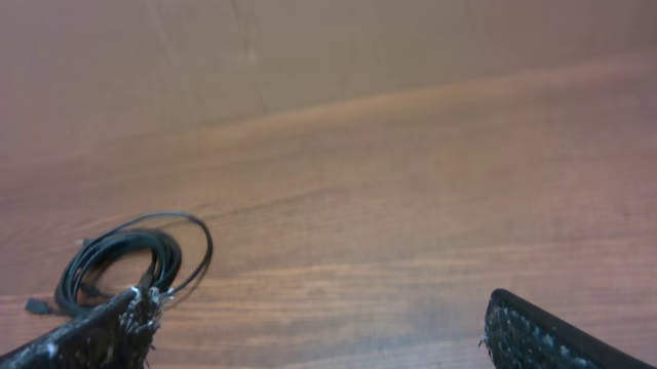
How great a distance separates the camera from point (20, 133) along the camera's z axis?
27.10 inches

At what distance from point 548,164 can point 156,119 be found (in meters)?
0.657

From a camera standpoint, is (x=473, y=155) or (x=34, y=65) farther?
(x=34, y=65)

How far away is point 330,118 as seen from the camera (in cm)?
56.6

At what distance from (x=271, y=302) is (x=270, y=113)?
1.368 ft

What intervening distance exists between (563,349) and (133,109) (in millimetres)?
735

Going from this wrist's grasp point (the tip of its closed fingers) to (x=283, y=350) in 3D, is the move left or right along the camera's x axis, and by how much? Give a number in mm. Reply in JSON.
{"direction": "left", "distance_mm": 32}

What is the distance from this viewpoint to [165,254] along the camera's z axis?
360mm

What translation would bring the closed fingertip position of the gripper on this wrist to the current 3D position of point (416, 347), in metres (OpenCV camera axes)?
(0.066, 0.085, 0.146)

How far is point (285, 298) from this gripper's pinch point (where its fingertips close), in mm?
217

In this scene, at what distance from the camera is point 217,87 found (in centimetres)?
61.0

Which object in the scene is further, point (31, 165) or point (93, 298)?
point (31, 165)

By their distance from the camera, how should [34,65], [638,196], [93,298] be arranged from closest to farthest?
1. [638,196]
2. [93,298]
3. [34,65]

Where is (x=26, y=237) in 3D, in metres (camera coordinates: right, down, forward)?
(-0.419, 0.076, 0.461)

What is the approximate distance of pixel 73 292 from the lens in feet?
1.089

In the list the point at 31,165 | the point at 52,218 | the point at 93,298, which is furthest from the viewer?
the point at 31,165

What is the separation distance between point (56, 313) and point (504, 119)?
22.71 inches

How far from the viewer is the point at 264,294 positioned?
30.5cm

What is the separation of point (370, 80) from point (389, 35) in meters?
0.080

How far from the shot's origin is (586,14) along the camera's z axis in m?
0.512

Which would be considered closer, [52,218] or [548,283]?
[548,283]

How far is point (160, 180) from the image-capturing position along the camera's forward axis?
0.511 metres

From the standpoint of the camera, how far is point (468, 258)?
29.2 centimetres

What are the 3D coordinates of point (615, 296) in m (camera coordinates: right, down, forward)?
(0.212, 0.083, 0.241)

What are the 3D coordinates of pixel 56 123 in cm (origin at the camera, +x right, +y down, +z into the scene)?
(-54.5, -12.1, 66.9)

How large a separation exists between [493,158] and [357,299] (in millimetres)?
241

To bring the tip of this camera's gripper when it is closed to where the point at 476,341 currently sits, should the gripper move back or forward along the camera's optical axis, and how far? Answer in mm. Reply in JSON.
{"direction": "forward", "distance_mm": 141}
